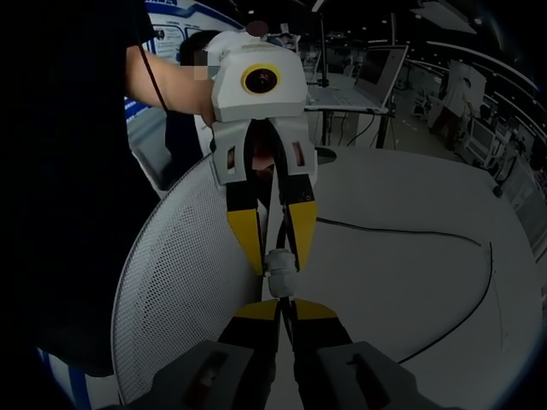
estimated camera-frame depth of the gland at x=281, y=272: 11.3 centimetres.
